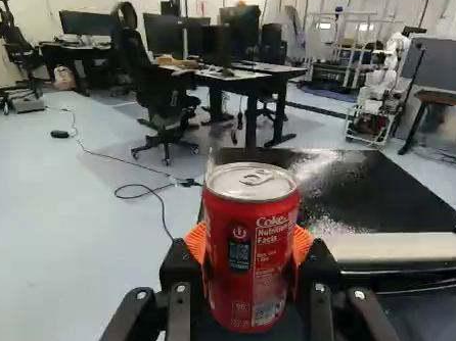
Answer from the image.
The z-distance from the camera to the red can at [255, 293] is 15.9 centimetres.
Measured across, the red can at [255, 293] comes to 5.3 centimetres.
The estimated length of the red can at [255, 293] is 11.7 centimetres.
